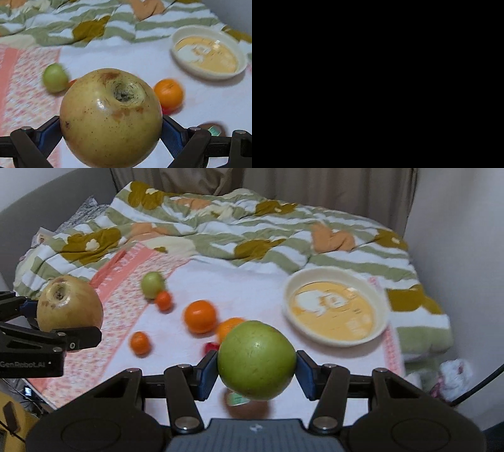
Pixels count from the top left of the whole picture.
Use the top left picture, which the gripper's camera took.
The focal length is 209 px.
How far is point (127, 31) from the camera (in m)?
0.851
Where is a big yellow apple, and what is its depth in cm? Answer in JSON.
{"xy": [110, 119], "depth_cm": 11.0}
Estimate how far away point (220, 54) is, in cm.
47.8
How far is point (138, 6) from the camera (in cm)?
101.2
